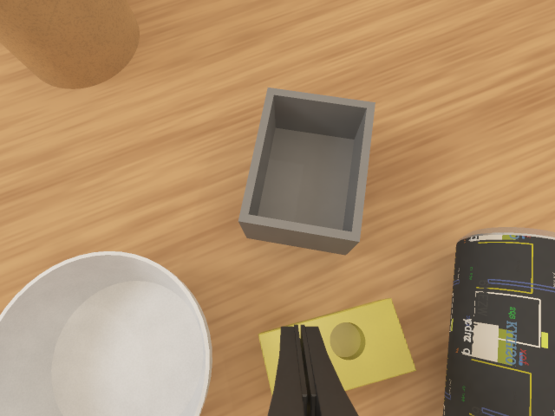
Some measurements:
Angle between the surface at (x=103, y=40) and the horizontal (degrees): 89
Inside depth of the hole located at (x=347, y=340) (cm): 1.1
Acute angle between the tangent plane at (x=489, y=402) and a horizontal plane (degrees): 49
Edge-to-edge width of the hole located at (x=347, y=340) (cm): 1.7
